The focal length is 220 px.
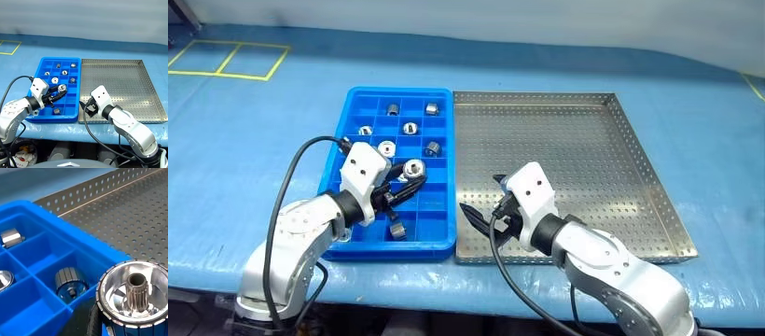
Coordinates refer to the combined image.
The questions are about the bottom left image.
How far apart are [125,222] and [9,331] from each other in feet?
0.800

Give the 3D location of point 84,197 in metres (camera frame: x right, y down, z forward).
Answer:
(0.001, -0.103, 0.429)

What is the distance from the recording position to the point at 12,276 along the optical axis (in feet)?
0.828

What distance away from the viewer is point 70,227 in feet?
0.860

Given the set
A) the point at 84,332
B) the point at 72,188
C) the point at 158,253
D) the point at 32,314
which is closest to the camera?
the point at 84,332

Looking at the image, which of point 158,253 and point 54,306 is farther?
point 158,253

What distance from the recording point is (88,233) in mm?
354

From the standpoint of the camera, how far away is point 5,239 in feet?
0.965

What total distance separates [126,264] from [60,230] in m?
0.177

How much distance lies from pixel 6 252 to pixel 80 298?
117 millimetres

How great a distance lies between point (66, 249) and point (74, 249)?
0.020 m

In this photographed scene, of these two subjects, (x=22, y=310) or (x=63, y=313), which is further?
(x=22, y=310)

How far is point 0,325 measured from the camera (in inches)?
8.89

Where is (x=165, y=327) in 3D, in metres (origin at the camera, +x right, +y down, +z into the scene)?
(0.032, 0.029, 0.080)

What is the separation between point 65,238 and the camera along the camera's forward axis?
0.868ft

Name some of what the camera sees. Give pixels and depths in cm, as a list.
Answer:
- metal roller [139,303]: 8.4 cm

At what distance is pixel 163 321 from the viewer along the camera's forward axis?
0.077 m

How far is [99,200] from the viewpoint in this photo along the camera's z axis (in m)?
0.442
